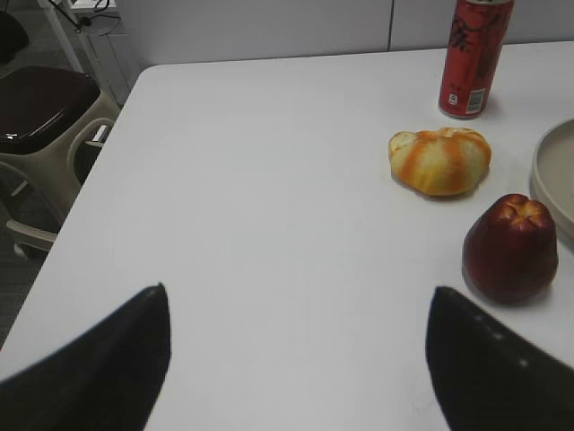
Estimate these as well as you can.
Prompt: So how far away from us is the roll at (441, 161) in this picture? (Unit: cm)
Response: approximately 42cm

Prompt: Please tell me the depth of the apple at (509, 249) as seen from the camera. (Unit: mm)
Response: approximately 329mm

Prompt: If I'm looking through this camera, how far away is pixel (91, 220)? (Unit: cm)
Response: approximately 47cm

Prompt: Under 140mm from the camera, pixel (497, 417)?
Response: yes

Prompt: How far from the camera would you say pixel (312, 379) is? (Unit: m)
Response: approximately 0.34m

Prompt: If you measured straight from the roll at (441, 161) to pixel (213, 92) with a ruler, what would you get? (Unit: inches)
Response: approximately 13in

